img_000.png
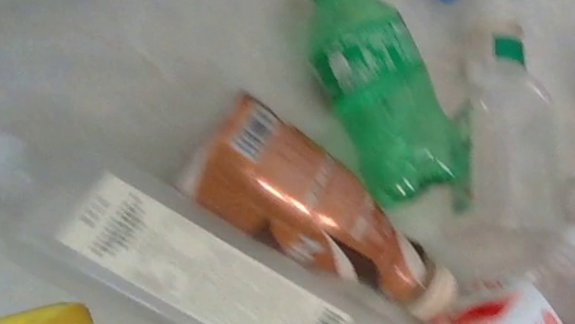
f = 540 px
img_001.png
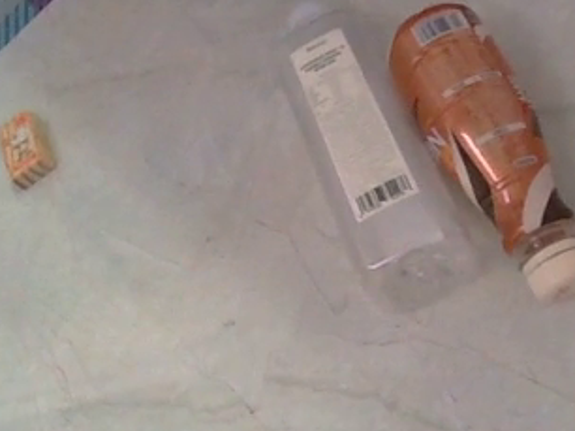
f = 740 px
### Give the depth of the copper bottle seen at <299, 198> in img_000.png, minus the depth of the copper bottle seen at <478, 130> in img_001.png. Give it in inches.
-4.1 inches.

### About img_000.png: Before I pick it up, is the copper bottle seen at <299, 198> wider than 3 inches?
No.

